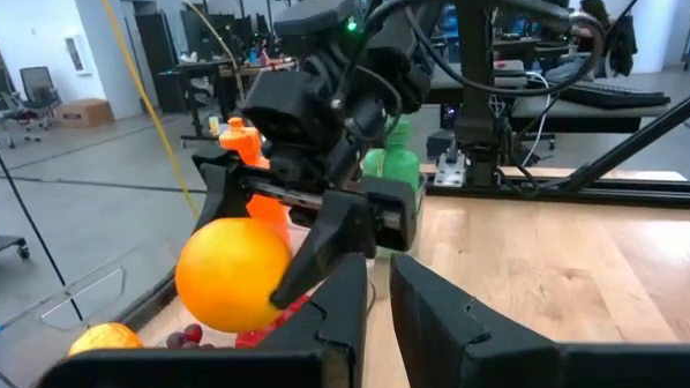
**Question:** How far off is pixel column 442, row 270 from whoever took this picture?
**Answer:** 0.48m

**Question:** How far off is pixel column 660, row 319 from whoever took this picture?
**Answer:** 0.37m

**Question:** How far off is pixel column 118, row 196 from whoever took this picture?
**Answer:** 3.15m

